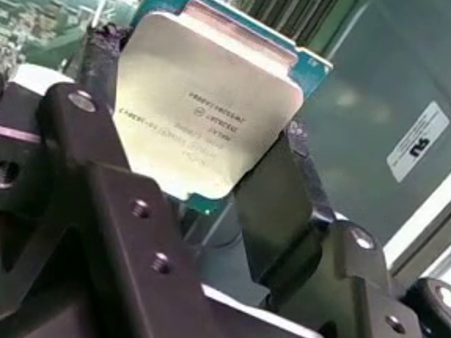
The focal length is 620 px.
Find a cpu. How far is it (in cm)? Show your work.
Position in the image: (203, 112)
Endpoints: (121, 53), (272, 141)
Span in the image = sqrt((272 - 121)^2 + (141 - 53)^2) = 175 px
True span: about 4.2 cm
Distance = focal length * true span / span in the image = 620 * 4.2 / 175 = 14.9 cm
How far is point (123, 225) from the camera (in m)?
0.082
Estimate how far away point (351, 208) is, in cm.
25.1
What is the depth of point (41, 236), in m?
0.100
